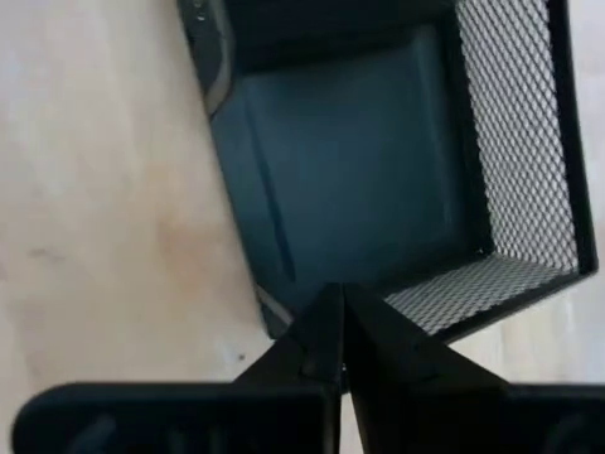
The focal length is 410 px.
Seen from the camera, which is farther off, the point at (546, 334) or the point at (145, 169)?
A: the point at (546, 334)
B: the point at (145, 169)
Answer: A: the point at (546, 334)
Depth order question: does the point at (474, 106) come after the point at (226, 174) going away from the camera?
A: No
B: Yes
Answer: B: Yes
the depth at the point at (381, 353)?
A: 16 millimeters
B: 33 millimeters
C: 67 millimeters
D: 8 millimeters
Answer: C: 67 millimeters
